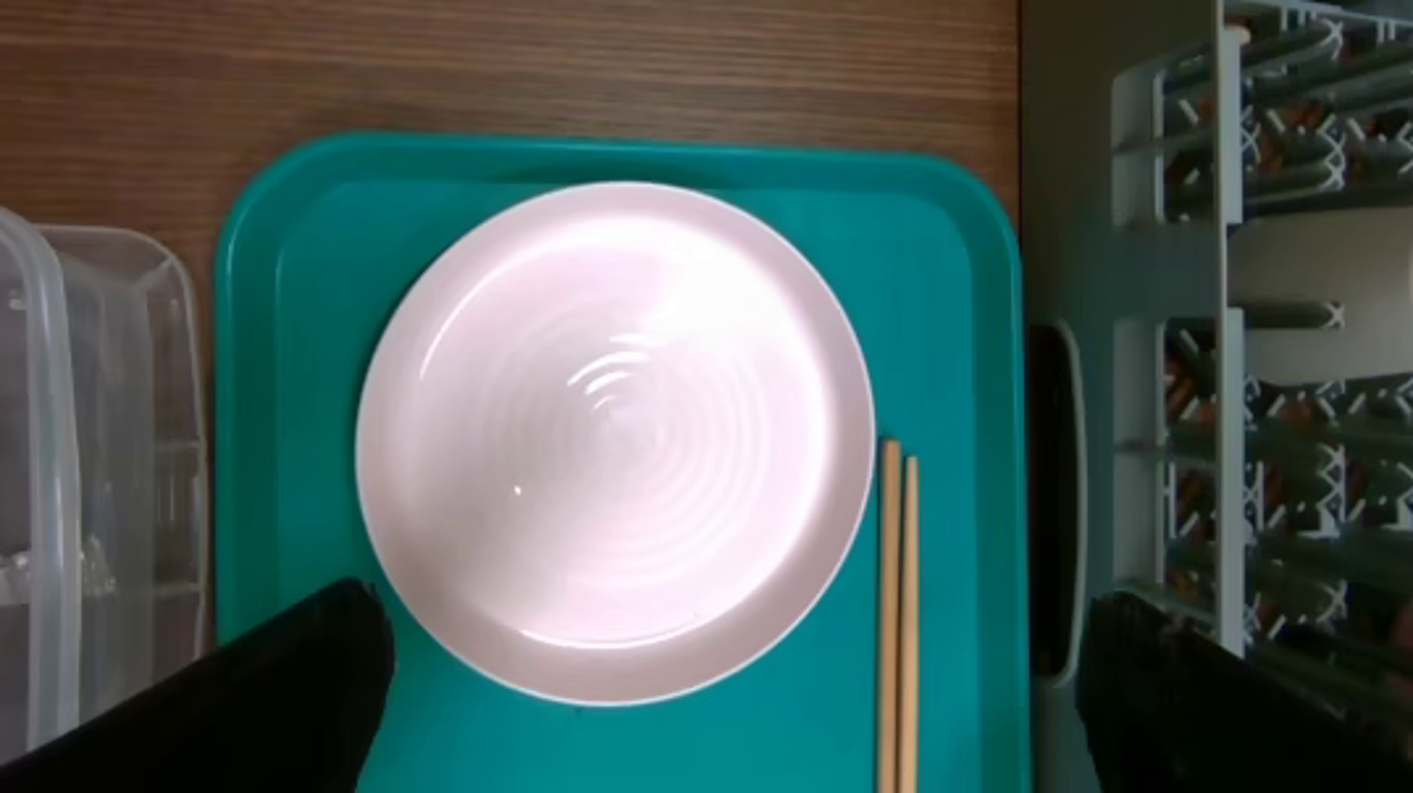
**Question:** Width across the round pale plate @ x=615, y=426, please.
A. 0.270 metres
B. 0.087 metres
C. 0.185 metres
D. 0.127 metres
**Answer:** C

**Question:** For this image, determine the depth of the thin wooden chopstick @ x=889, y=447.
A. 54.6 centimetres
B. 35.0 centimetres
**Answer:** B

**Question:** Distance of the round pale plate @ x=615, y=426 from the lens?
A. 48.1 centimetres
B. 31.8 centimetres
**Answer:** B

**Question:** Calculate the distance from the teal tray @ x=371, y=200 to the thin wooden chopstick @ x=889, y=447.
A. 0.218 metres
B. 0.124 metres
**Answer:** A

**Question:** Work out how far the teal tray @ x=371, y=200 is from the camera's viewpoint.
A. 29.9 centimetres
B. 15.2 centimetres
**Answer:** A

